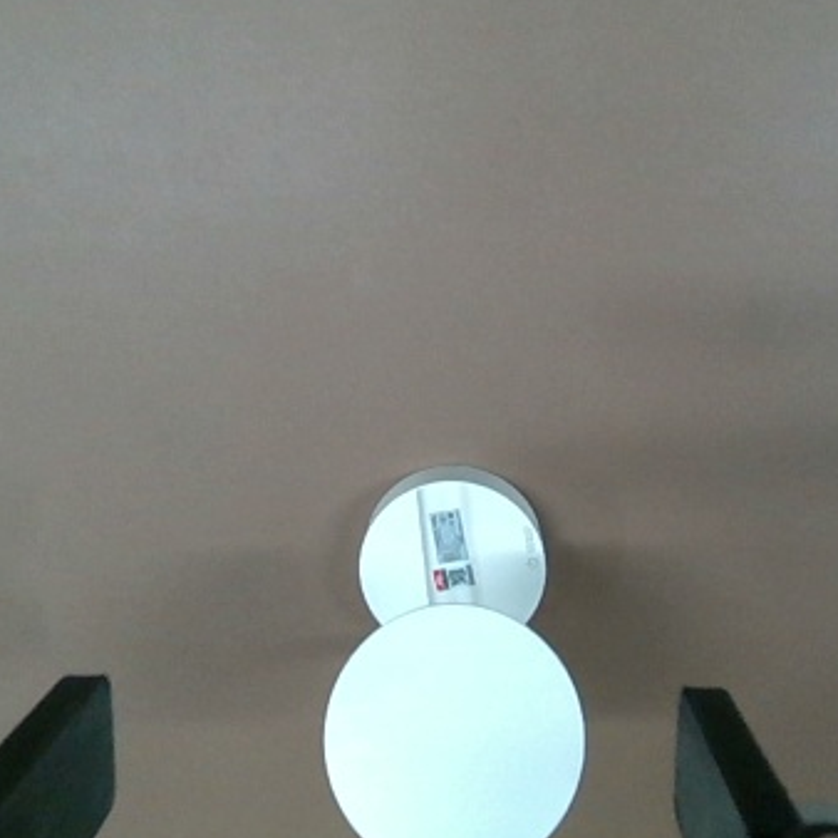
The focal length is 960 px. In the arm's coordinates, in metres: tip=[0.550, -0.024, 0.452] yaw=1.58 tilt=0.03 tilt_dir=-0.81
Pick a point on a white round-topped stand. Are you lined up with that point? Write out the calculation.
White round-topped stand: at (454, 725)
Going straight down, the gripper lands at: (456, 396)
Error right in the picture ≈ 0.000 m
Error up in the picture ≈ -0.125 m
Picture right, in the arm's axes = (cos(yaw), sin(yaw)) = (cos(1.58), sin(1.58)) = (-0.009, 1.000)
Picture up, in the arm's axes = (-sin(yaw), cos(yaw)) = (-1.000, -0.009)
Move = error right × picture right + error up × picture up = 0.000 × (-0.009, 1.000) + (-0.125) × (-1.000, -0.009) = (0.125, 0.001) m
New position = tip + move = (0.550, -0.024) + (0.125, 0.001) = (0.675, -0.023) m
Distance to move = √(0.125² + 0.001²) = 0.125 m
Lined up (within 0.02 m)? 0.125 ≥ 0.02, so no
